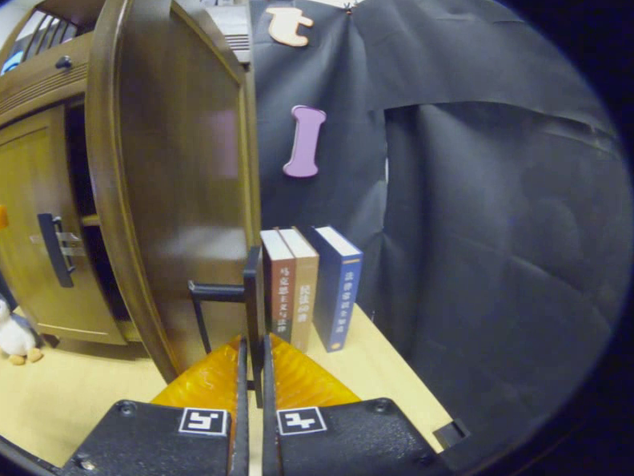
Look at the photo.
**Question:** Give the depth of the point at (433, 106) relative to the camera. In centimeters, please.
**Answer:** 61.1

**Question:** What distance separates the point at (122, 354) from the camera? In centimeters, please.
**Answer:** 42.1

**Question:** So how far away from us is the point at (339, 295) in this picture? In centimeters, please.
**Answer:** 47.3

**Question:** Guess how far the point at (281, 150) is from the lens. In centimeters, please.
**Answer:** 94.1

**Question:** Of the point at (267, 96) and the point at (112, 317), which one is farther from the camera?
**Answer:** point at (267, 96)

**Question:** distance from camera to the point at (467, 197)? In centimeters, please.
**Answer:** 60.2

**Question:** distance the point at (339, 295) and the point at (122, 354)
In centimeters, please.
**Answer:** 53.2

